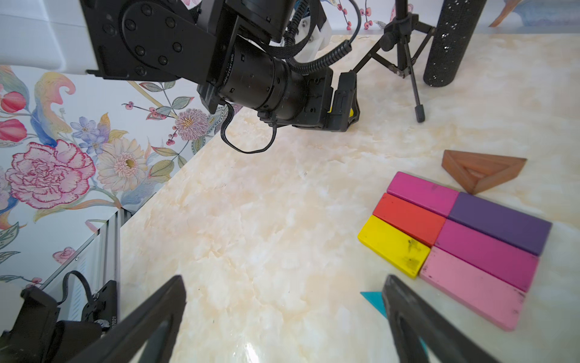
Prompt: How far to the left or right of where the gripper is pointing is the six-brick slab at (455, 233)?
(1) 6.2 inches right
(2) 6.2 inches left
Response: 1

Prompt: Estimate depth: the six-brick slab.
(1) 11.8 inches
(2) 4.6 inches
(3) 2.9 inches
(4) 7.4 inches
Response: 4

